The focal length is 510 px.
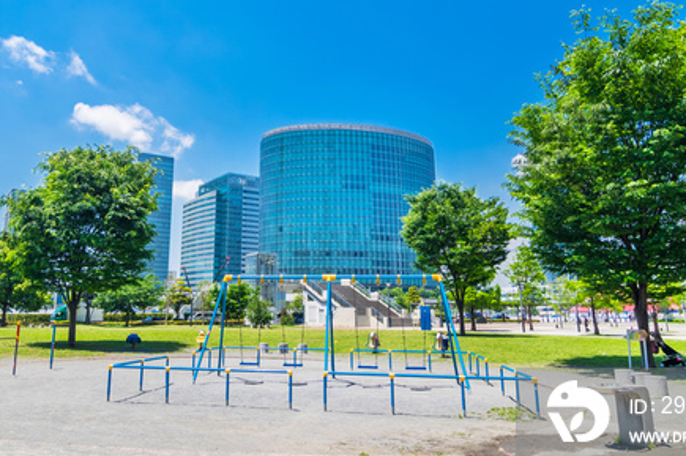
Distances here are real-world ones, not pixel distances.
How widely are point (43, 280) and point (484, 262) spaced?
32585 millimetres

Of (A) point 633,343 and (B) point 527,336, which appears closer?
(A) point 633,343

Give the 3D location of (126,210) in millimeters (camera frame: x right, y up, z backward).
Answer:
(-12542, 969, -28261)

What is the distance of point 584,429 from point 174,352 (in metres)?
22.1

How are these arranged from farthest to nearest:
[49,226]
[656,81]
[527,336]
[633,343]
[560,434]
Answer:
1. [527,336]
2. [633,343]
3. [49,226]
4. [656,81]
5. [560,434]

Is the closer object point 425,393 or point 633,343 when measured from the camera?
point 425,393

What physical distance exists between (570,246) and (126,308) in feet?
200

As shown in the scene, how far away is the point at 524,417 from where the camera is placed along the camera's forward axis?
1370 centimetres

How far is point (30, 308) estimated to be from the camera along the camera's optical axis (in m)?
63.9

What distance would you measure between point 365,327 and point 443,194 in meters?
20.2

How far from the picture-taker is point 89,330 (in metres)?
50.6

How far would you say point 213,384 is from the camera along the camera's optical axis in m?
19.0

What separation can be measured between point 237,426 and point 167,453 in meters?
2.87

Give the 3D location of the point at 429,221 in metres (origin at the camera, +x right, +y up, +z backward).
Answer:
(6.86, 0.65, -44.27)

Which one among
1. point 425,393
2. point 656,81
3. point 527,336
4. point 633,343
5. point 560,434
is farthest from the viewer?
point 527,336

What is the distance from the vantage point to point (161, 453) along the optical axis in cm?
884

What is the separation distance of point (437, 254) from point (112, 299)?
47.0 m

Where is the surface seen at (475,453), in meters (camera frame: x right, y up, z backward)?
(2.24, -3.95, -9.97)

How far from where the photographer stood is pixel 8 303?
60.0m

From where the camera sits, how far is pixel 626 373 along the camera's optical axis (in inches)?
653

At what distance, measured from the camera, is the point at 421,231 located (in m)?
44.8

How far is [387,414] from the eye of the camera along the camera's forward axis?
1404 cm

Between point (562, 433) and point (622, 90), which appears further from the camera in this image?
point (622, 90)
